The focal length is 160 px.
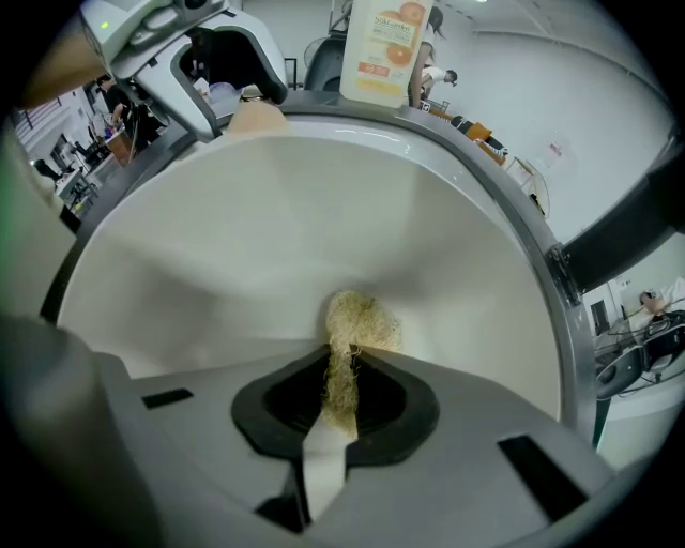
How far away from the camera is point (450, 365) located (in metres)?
0.109

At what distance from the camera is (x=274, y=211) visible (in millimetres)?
119

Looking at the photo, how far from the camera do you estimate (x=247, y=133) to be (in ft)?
0.287

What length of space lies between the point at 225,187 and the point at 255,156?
0.030 m

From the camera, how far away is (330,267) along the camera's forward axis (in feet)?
0.488

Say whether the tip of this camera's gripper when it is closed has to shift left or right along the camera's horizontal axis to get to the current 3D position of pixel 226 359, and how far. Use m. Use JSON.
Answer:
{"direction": "left", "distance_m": 0.084}

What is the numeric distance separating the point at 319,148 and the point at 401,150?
115 mm

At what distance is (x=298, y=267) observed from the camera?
0.467 ft

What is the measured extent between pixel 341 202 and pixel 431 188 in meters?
0.073

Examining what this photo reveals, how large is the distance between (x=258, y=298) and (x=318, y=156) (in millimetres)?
121

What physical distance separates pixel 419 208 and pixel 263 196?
0.123m

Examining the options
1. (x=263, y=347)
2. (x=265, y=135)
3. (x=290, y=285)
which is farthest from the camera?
(x=290, y=285)

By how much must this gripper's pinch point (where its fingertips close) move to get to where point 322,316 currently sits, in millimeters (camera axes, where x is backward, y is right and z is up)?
(-25, -9, 13)

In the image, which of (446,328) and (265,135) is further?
(446,328)

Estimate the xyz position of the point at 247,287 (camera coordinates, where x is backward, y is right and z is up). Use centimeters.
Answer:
(-12.5, -8.0, -1.6)

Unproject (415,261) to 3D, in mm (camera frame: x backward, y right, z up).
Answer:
(-139, 67, 6)

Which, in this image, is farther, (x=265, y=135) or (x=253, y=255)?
(x=253, y=255)

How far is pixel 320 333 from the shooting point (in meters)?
0.125

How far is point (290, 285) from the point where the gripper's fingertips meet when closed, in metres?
0.062

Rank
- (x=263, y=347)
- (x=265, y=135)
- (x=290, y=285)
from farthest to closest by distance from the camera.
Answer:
1. (x=290, y=285)
2. (x=263, y=347)
3. (x=265, y=135)

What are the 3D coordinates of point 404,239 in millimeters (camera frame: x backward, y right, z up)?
(-136, 55, 26)

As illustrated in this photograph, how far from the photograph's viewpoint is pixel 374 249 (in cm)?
14.5

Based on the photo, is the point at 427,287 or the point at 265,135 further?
the point at 427,287

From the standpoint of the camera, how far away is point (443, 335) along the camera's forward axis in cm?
12.4

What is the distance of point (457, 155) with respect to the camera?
14.9 cm

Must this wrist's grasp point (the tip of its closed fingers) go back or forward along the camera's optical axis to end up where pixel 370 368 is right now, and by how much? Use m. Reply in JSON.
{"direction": "back", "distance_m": 0.026}

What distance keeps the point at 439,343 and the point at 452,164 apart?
0.623ft
